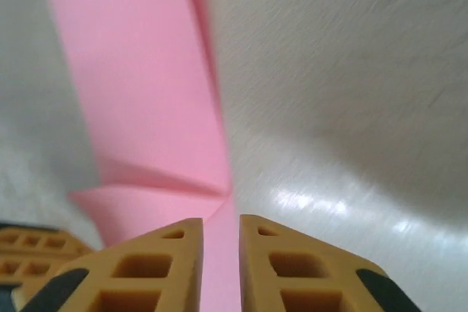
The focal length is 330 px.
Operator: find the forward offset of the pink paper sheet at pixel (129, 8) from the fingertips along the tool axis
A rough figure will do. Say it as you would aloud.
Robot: eight centimetres
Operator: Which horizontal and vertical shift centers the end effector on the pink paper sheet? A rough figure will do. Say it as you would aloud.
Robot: four centimetres left / five centimetres up
